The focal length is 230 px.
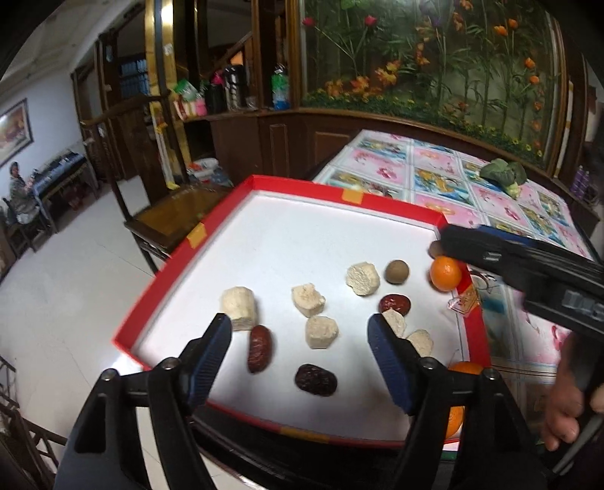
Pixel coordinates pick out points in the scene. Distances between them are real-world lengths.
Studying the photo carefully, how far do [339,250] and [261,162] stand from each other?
1.379 meters

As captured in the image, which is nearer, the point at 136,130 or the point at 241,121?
the point at 136,130

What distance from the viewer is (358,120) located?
114.7 centimetres

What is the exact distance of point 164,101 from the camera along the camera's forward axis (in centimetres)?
76.5

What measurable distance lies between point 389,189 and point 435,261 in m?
0.201

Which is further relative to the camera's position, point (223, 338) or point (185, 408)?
point (223, 338)

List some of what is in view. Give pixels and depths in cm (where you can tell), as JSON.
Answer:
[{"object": "orange", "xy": [446, 273], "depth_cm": 17.9}, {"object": "green vegetable", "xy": [502, 175]}, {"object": "wooden chair", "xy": [170, 215], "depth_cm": 81.6}, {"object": "beige chunk", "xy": [321, 332], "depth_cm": 14.8}, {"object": "red-rimmed white tray", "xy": [196, 238], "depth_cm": 20.1}]

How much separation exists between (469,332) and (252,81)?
1740 mm

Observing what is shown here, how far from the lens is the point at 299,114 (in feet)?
4.117

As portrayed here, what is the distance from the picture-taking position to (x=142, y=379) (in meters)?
0.062

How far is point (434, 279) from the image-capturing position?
187 mm

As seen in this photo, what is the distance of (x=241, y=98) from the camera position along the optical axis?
141.6 cm

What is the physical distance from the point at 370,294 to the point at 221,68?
6.849 ft

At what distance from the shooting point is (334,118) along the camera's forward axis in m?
1.195

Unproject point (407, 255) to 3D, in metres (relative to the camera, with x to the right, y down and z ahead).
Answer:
(0.114, 0.001, 0.227)

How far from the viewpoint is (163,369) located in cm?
6.5

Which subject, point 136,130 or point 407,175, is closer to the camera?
point 407,175

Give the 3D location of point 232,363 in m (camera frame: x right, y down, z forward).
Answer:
(-0.045, 0.072, 0.139)
